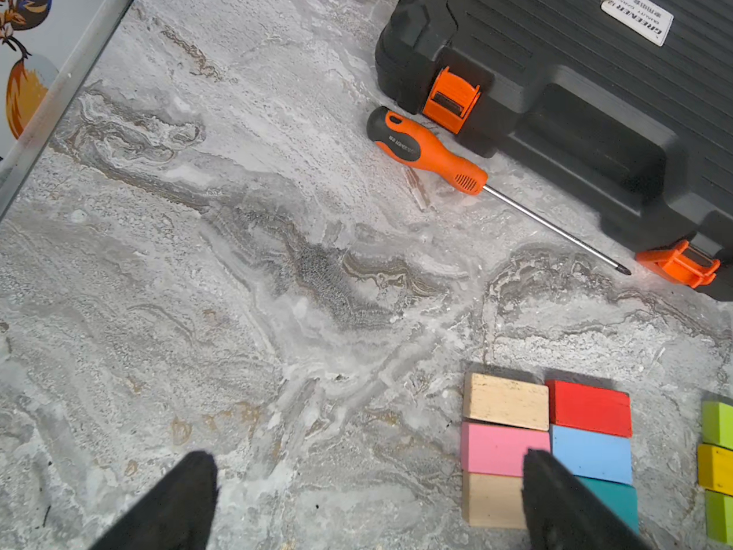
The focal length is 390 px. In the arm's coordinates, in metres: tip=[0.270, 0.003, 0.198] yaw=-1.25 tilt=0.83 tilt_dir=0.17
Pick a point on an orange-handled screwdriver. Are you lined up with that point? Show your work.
Orange-handled screwdriver: at (404, 138)
Where the gripper would land, going straight down: (328, 430)
Offset right in the image ≈ 0.052 m
Offset up in the image ≈ 0.206 m
Image right, in the arm's axes = (cos(yaw), sin(yaw)) = (cos(-1.25), sin(-1.25)) = (0.315, -0.949)
Image up, in the arm's axes = (-sin(yaw), cos(yaw)) = (0.949, 0.315)
Move = offset right × image right + offset up × image up = 0.052 × (0.315, -0.949) + 0.206 × (0.949, 0.315) = (0.212, 0.016) m
Goal = tip + move = (0.270, 0.003) + (0.212, 0.016) = (0.482, 0.019) m
Length of the move = √(0.212² + 0.016²) = 0.213 m
Lined up (within 0.02 m)? 0.213 ≥ 0.02, so no
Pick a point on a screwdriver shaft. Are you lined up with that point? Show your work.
Screwdriver shaft: at (489, 189)
Where the gripper would land, going straight down: (328, 430)
Offset right in the image ≈ 0.129 m
Offset up in the image ≈ 0.177 m
Image right, in the arm's axes = (cos(yaw), sin(yaw)) = (cos(-1.25), sin(-1.25)) = (0.315, -0.949)
Image up, in the arm's axes = (-sin(yaw), cos(yaw)) = (0.949, 0.315)
Move = offset right × image right + offset up × image up = 0.129 × (0.315, -0.949) + 0.177 × (0.949, 0.315) = (0.209, -0.067) m
Goal = tip + move = (0.270, 0.003) + (0.209, -0.067) = (0.479, -0.064) m
Length of the move = √(0.209² + (-0.067)²) = 0.219 m
Lined up (within 0.02 m)? 0.219 ≥ 0.02, so no
